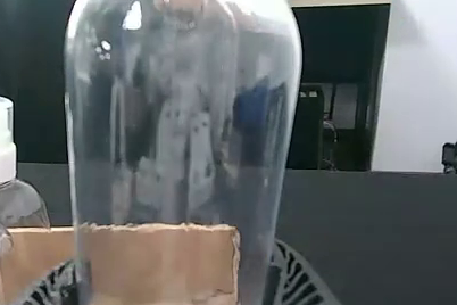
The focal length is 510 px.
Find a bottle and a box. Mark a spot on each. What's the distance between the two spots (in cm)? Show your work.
Bottle: at (182, 48), depth ≈ 8.3 cm
Box: at (151, 249), depth ≈ 9.7 cm
Gap across the image ≈ 3.5 cm
Depth gap = 9.7 − 8.3 = 1.4 cm
Distance = √(gap across the image² + depth gap²) = √(3.5² + 1.4²) = 3.8 cm
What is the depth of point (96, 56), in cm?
8.7
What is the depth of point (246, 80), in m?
0.087
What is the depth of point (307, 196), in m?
0.413
